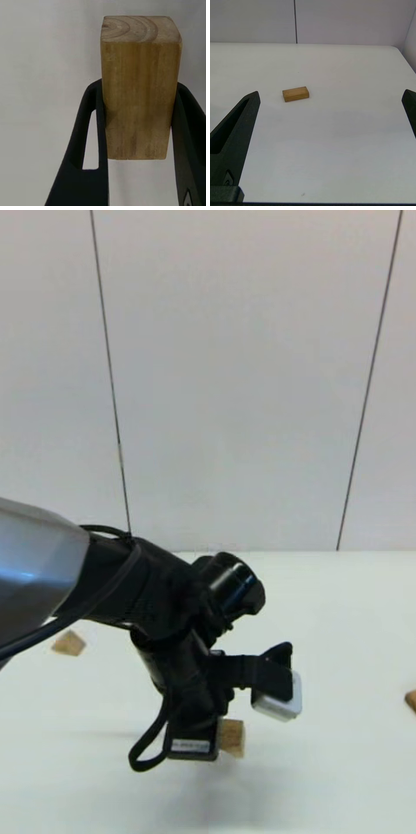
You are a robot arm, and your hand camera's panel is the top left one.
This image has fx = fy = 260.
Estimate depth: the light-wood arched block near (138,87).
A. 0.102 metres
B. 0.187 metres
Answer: A.
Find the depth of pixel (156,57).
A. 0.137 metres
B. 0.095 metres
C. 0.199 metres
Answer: B.
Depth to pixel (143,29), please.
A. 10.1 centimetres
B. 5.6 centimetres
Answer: A.
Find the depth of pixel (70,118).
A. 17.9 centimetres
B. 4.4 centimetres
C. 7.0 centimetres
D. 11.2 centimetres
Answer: A.
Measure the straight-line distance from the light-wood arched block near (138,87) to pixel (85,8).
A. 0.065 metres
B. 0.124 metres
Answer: A.
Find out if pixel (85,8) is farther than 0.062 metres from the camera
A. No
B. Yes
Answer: B.
